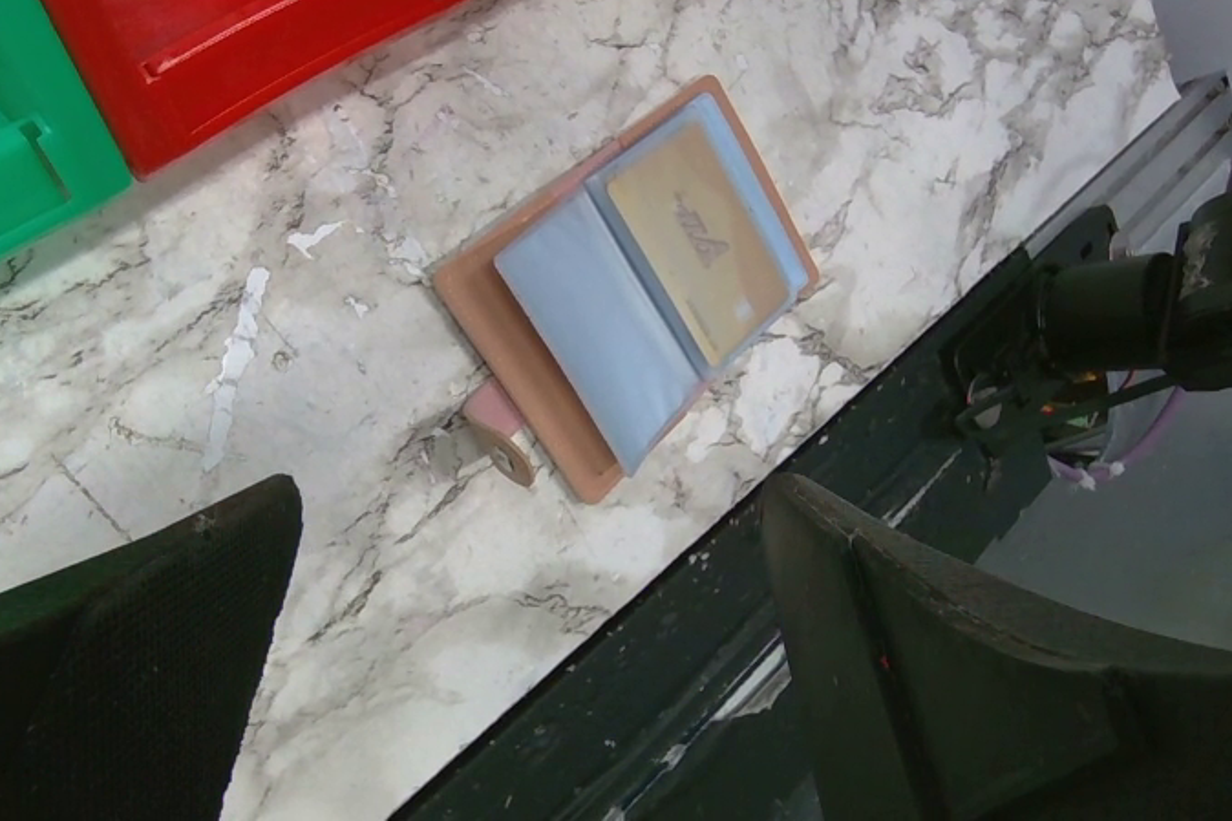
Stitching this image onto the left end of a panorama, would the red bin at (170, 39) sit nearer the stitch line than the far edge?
no

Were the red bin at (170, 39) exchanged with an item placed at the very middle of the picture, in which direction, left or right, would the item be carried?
left

